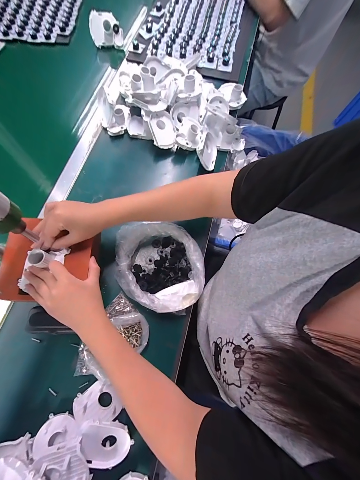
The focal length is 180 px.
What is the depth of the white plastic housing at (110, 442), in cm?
27.6
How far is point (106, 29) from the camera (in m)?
0.547
